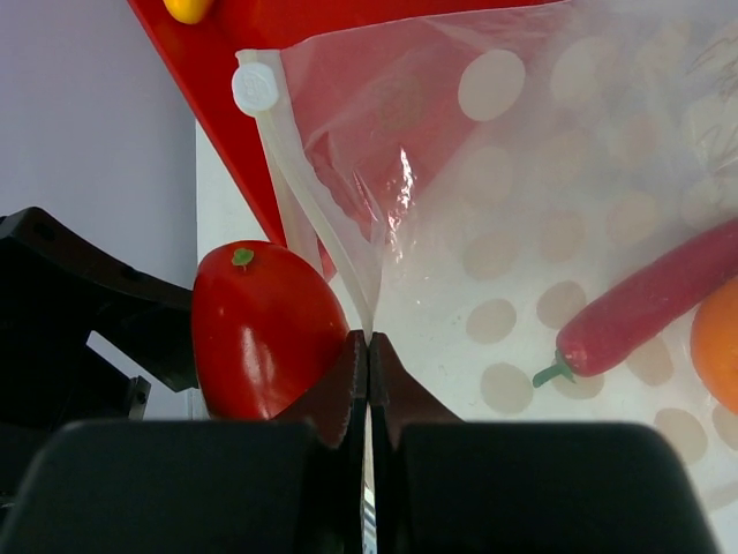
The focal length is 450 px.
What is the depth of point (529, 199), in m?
0.309
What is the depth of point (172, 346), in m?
0.185
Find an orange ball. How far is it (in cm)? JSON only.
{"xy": [716, 320], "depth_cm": 22.7}
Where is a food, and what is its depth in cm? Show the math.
Position in the image: (270, 328)
Endpoints: (193, 330), (347, 330)
Size in the image = 347 - 193 = 154 px
Actual size: about 5.0 cm
Distance = focal length * actual size / size in the image = 450 * 5.0 / 154 = 14.6 cm
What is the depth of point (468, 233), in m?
0.349
